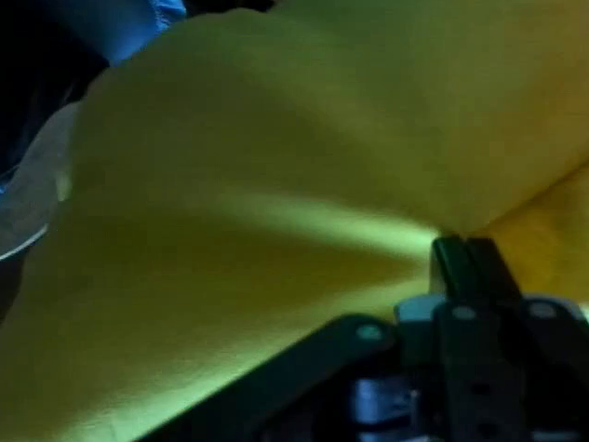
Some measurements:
Prompt: Q: distance between the point at 518,122 and the point at 463,262? Report lengths in centimetres.
Response: 4.6 centimeters

Prompt: Q: distance between the point at 157,21 and the point at 100,58? Report lengths in centimetres.
Response: 9.0 centimeters

Prompt: Q: distance between the point at 422,388 and the point at 483,44? Report lengths in centimetres.
Response: 9.9 centimeters

Prompt: Guess how far the point at 406,440 is from the lens. Report lengths in centimetres.
Response: 12.3 centimeters

Prompt: Which of the point at 157,21 or the point at 483,44 is the shorter distance from the camera?
Response: the point at 483,44

Prompt: Give the depth of the point at 422,388 relative to the camera. Report lengths in centimetres.
Response: 12.1 centimeters

Prompt: Is the point at 518,122 further back in the scene than the point at 100,58? Answer yes or no.
Response: no

Prompt: Is distance camera to the point at 463,262 smaller than 30 centimeters? Answer yes or no.
Response: yes

